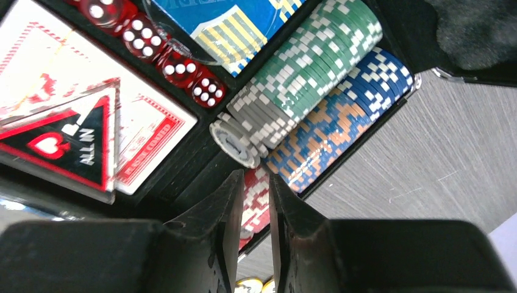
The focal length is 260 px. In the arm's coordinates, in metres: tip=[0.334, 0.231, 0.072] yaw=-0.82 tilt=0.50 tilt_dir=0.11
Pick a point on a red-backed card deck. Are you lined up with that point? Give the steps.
Red-backed card deck: pixel (52, 63)
Going straight down, the gripper lands at: (245, 160)
Gap right in the image ≈ -0.087 m
Gap up in the image ≈ 0.062 m
Image right, in the arm's axes = (cos(yaw), sin(yaw)) = (cos(-0.82), sin(-0.82)) = (0.682, -0.731)
Image up, in the arm's axes = (-sin(yaw), cos(yaw)) = (0.731, 0.682)
Move = gap right · image right + gap up · image up = -0.087 · (0.682, -0.731) + 0.062 · (0.731, 0.682) = (-0.014, 0.106) m
Goal = tip + move = (0.334, 0.231) + (-0.014, 0.106) = (0.320, 0.337) m
Distance to move = √((-0.014)² + 0.106²) = 0.107 m
Lined up (within 0.02 m)? 0.107 ≥ 0.02, so no
